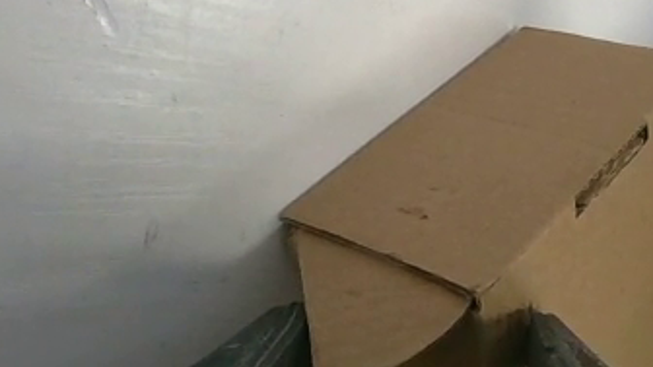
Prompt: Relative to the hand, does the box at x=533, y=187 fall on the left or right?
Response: Right, that's it.

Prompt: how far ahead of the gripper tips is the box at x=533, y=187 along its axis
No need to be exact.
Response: Still 2 centimeters.

